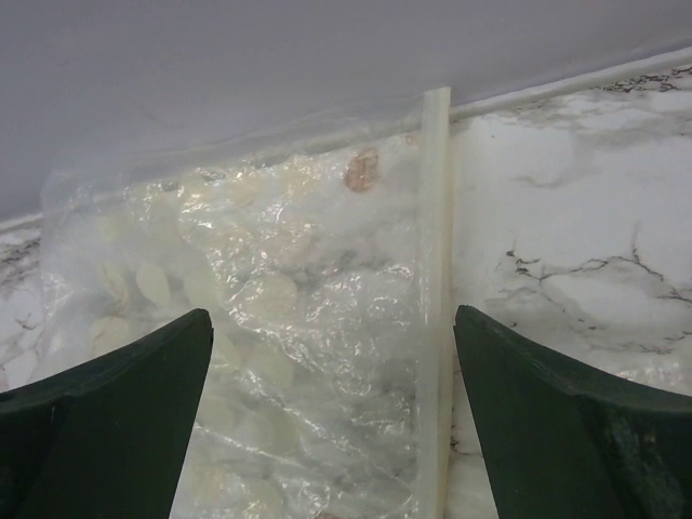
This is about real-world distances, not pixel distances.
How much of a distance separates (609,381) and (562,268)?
13.1 cm

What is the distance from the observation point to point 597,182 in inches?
7.95

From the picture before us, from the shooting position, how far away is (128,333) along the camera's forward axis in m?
0.299

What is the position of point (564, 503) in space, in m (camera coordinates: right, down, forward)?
(0.039, 0.044, 0.076)

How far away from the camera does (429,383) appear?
214mm

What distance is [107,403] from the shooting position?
3.33 inches

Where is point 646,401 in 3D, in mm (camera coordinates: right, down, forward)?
(46, 22, 65)

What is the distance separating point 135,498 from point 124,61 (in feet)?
0.647

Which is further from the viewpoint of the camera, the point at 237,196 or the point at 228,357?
the point at 237,196

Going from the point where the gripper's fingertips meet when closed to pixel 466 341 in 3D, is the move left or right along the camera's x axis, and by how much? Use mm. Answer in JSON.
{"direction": "right", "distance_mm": 43}

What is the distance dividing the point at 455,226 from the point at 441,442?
10.9cm

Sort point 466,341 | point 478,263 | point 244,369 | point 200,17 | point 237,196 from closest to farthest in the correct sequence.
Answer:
point 466,341 → point 200,17 → point 478,263 → point 244,369 → point 237,196

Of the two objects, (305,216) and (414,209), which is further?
(305,216)

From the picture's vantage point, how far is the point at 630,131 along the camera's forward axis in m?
0.201

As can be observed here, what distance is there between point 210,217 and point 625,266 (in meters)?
0.244

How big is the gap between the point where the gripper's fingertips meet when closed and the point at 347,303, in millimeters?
90

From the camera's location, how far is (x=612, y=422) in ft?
0.197

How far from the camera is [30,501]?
0.219 feet

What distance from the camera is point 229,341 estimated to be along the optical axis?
0.868 feet

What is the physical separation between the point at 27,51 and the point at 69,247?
187 mm

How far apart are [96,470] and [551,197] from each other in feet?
0.686

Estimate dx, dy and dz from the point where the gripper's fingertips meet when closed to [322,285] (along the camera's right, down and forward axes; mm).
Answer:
(-9, -6, 98)

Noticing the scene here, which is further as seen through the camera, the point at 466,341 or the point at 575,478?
the point at 466,341

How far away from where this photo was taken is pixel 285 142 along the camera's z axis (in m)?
0.276

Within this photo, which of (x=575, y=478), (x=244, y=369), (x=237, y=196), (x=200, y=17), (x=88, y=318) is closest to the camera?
(x=575, y=478)

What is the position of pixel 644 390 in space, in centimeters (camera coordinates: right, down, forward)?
(5.3, 2.3, 7.5)

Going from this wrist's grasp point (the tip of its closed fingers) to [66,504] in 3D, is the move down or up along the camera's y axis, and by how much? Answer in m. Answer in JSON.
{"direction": "down", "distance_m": 0.023}
